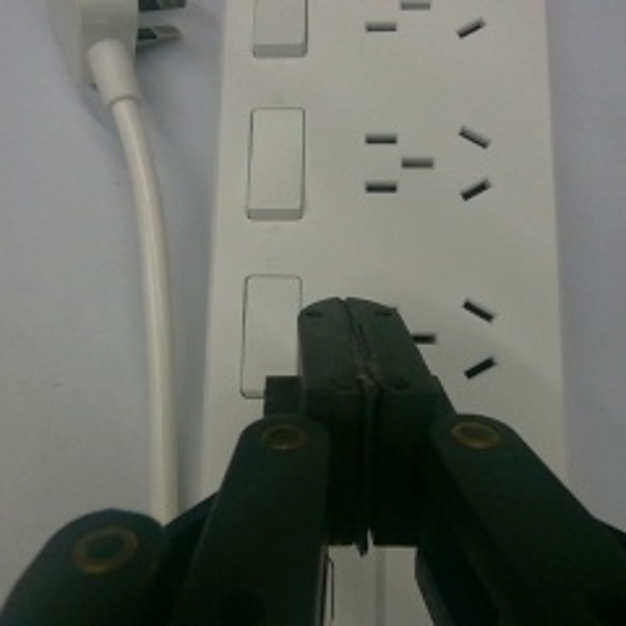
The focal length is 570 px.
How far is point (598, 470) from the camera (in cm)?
15.1
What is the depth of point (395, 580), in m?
0.127
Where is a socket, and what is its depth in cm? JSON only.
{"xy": [402, 220], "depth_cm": 14.0}
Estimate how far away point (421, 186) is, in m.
0.141
